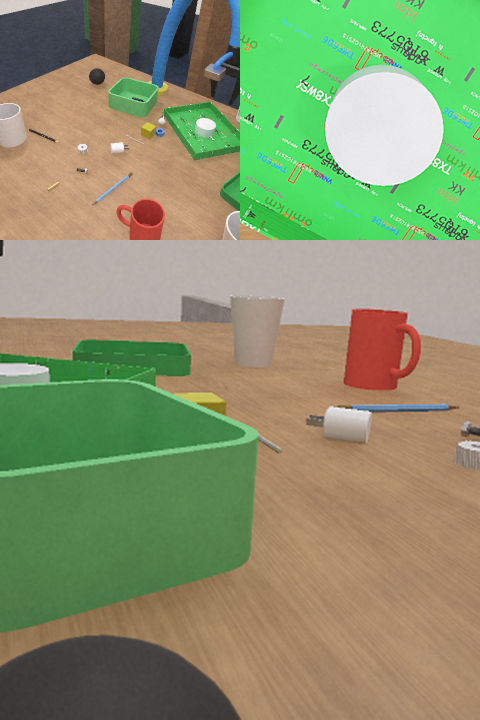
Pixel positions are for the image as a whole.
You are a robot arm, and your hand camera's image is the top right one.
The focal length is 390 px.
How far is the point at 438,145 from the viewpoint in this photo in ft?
0.676

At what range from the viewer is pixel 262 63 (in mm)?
227

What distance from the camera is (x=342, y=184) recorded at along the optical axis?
9.71 inches

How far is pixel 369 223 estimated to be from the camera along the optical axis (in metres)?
0.253

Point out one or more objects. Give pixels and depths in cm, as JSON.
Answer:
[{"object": "cylinder", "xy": [383, 126], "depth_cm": 20.4}, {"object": "tray", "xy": [425, 21], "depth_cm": 22.1}]

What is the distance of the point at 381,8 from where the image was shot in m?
0.219

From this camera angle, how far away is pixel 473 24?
0.724ft

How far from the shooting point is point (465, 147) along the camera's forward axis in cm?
24.0

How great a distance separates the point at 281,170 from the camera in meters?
0.245
